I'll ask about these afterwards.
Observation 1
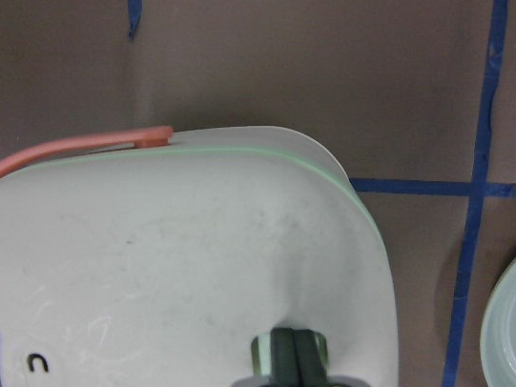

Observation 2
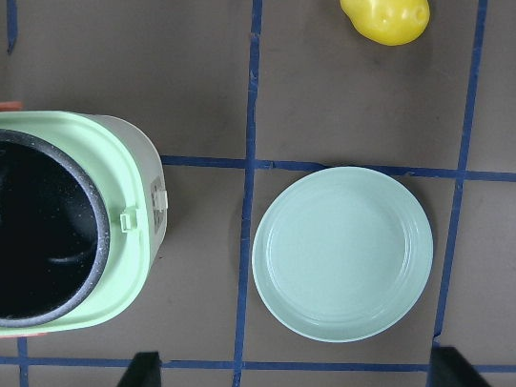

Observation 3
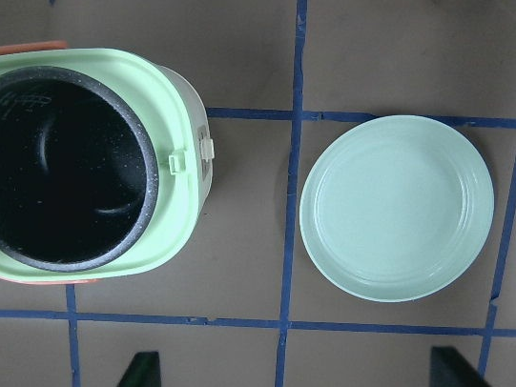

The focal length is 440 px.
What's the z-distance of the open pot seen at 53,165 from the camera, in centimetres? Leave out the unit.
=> 41.0
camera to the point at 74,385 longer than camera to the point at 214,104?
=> yes
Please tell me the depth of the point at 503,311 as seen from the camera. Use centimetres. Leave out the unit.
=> 50.4
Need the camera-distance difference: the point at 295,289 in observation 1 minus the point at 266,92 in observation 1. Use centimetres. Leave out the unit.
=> -16.5
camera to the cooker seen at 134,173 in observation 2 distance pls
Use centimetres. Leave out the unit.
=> 31.3
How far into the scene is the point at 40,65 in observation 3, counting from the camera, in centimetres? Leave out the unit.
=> 29.8
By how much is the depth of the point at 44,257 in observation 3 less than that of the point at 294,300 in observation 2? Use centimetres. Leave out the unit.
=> 19.0
